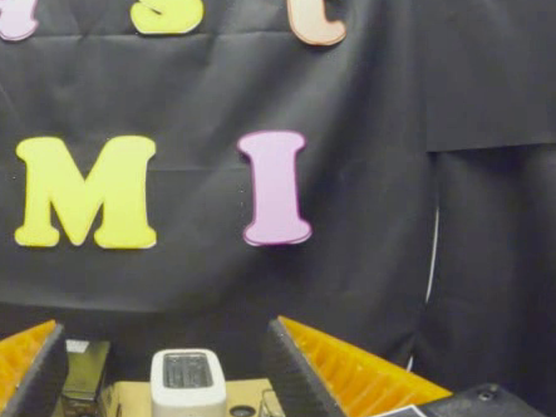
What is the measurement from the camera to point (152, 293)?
0.914m

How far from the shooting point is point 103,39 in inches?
34.71

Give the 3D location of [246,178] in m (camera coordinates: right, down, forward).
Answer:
(-0.075, -0.080, 0.973)

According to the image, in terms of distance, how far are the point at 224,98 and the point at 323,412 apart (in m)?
0.953

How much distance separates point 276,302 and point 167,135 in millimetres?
542

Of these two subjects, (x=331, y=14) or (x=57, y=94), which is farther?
(x=331, y=14)

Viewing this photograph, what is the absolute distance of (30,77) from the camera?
2.728ft

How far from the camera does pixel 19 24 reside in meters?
0.803

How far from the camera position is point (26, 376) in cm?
9.1

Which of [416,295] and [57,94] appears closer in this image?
[57,94]

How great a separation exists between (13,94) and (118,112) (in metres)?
0.289

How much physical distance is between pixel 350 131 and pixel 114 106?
0.608 meters

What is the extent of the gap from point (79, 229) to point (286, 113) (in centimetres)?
60.8

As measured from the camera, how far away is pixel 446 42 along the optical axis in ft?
3.055

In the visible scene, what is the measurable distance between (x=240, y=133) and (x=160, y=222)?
0.315 m

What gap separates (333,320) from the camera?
1026 mm

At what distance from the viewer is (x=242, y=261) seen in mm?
965

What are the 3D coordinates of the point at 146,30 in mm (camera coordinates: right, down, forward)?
(-319, -525, 916)

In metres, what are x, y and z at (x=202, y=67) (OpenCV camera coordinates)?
(-0.177, -0.405, 0.956)

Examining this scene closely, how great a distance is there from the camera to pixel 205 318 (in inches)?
37.33
